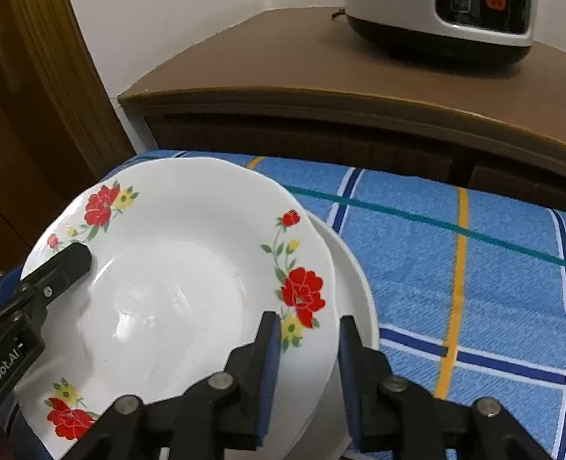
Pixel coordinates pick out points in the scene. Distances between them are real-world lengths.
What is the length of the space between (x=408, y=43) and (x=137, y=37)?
1.034ft

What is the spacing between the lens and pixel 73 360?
133 millimetres

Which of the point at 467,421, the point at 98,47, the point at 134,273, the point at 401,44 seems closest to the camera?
the point at 467,421

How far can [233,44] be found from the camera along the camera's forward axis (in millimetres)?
362

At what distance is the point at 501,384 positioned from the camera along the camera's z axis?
111 mm

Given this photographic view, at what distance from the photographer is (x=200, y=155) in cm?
27.5

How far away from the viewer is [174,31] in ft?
1.169

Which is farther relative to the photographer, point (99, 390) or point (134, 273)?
point (134, 273)

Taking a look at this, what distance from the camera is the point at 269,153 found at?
0.963 feet

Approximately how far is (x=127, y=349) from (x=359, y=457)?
0.128m

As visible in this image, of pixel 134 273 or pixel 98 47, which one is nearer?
pixel 134 273

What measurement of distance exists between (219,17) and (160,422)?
0.547 m

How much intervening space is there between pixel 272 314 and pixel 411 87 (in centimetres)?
20.4

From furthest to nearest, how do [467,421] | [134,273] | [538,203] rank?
[538,203]
[134,273]
[467,421]

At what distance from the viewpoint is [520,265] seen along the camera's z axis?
147 millimetres

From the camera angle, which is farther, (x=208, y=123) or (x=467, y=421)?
(x=208, y=123)

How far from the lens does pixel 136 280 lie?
6.44 inches

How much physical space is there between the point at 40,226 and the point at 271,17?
545 millimetres

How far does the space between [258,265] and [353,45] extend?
0.914ft

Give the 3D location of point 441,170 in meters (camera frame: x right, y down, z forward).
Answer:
(0.129, -0.051, 0.229)

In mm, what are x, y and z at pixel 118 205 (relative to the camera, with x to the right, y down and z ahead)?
(-101, -16, 171)

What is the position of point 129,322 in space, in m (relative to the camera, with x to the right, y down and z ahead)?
(-0.086, 0.050, 0.152)

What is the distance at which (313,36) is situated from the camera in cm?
33.5
